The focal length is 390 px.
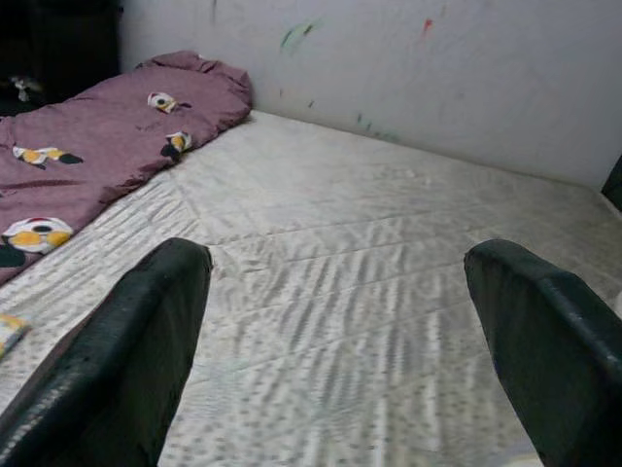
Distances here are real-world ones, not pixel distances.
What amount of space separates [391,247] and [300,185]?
0.302 metres

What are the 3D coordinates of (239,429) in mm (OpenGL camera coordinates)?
(-81, -223, -440)

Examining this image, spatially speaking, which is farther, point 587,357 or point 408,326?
point 408,326

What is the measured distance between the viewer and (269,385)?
494 mm

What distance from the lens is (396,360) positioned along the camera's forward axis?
56.2cm

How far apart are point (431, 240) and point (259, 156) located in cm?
53.2

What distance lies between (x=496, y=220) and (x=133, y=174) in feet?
2.887

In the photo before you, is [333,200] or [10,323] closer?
[10,323]

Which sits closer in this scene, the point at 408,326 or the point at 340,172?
the point at 408,326

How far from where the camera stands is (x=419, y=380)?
537 mm

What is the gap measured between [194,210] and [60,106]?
65.6cm

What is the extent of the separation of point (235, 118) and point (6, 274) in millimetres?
846

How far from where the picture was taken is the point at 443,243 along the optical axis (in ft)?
2.832

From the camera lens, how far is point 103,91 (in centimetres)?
123.6

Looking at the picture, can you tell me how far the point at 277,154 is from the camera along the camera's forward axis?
3.765ft

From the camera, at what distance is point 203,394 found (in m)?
0.470

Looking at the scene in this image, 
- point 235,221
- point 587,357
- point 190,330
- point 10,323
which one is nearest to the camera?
point 587,357

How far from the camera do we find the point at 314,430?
0.453 meters

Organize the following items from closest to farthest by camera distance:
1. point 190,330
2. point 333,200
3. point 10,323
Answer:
point 190,330 → point 10,323 → point 333,200

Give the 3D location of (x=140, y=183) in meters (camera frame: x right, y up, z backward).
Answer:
(-0.381, 0.103, -0.872)

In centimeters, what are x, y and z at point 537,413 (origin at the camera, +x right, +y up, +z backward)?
(4.2, -3.5, -7.4)

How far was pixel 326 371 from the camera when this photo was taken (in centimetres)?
52.6

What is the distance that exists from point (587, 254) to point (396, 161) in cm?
57.0
